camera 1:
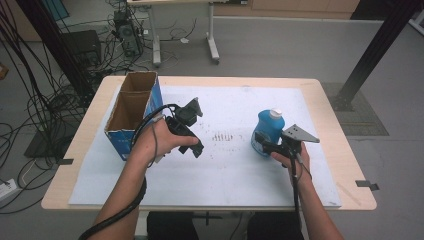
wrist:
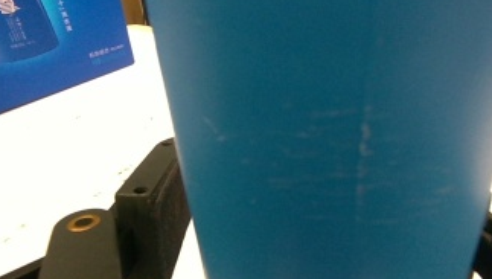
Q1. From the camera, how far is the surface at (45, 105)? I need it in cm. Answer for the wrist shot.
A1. 35.3 centimeters

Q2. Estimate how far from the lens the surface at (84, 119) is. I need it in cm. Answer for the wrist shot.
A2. 31.9 centimeters

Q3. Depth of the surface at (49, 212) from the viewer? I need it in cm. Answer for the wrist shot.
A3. 21.0 centimeters

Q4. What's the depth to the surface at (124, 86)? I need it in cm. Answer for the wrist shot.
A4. 38.6 centimeters

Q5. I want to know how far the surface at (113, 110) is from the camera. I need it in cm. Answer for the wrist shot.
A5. 33.0 centimeters

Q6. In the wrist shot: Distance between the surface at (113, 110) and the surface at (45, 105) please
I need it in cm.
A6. 8.4 centimeters

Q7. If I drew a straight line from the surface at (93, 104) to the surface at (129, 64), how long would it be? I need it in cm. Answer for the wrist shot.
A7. 11.7 centimeters

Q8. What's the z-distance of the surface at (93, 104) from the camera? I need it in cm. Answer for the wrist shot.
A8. 34.8 centimeters

